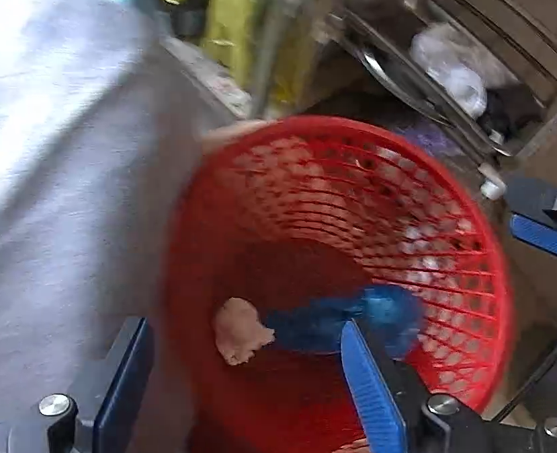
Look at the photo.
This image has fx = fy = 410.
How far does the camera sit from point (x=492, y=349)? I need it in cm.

approx. 25.4cm

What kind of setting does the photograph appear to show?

The photograph appears to show a cluttered indoor area with a grey surface on the left and metal shelving in the background.

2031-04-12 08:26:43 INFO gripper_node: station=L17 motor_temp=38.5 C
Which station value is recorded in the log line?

Station L17

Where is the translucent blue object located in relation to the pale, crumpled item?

The translucent blue object is next to the pale, crumpled item, on its right.

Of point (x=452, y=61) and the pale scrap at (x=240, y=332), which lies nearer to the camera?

the pale scrap at (x=240, y=332)

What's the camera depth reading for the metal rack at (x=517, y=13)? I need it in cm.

approx. 32.4cm

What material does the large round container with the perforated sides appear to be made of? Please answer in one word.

Plastic

